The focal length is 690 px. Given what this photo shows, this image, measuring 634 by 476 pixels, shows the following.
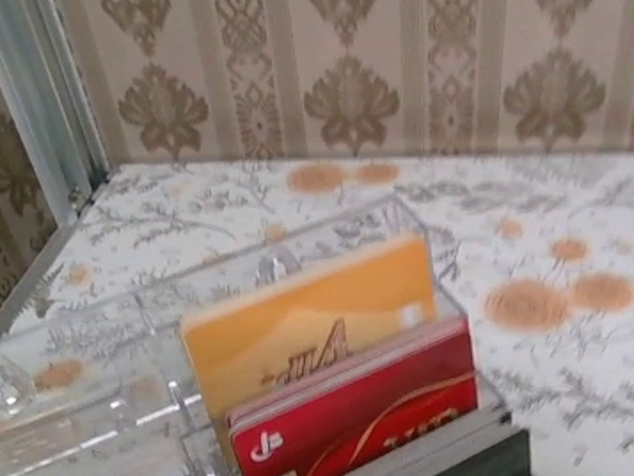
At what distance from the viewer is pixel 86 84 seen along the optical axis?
529mm

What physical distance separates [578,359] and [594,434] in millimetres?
44

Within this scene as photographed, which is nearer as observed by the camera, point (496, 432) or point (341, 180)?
point (496, 432)

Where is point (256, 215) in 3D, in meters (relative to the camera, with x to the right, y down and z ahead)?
(-0.038, -0.013, 0.444)

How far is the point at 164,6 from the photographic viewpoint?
0.489 meters

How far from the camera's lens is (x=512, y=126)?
497 mm

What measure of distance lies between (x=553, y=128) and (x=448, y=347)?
0.314 meters

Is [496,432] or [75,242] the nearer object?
[496,432]

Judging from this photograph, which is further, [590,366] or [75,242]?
[75,242]

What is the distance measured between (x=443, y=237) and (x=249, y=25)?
204mm

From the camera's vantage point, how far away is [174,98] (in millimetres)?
526

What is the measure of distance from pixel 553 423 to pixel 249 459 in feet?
0.476

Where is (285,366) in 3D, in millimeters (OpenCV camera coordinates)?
(-10, 42, 222)

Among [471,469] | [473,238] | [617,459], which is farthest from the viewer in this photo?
[473,238]

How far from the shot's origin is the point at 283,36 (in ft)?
1.600

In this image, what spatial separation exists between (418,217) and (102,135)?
0.886ft

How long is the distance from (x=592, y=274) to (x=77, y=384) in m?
0.260

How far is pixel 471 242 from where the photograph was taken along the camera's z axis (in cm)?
39.5

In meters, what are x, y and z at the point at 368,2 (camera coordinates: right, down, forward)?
(0.034, -0.152, 0.466)

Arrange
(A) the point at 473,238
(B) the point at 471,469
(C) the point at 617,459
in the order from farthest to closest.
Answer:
(A) the point at 473,238 → (C) the point at 617,459 → (B) the point at 471,469

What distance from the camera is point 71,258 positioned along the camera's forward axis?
42.9 cm

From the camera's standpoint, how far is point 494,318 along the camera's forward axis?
0.342 m

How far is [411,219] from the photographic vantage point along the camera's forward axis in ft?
1.360
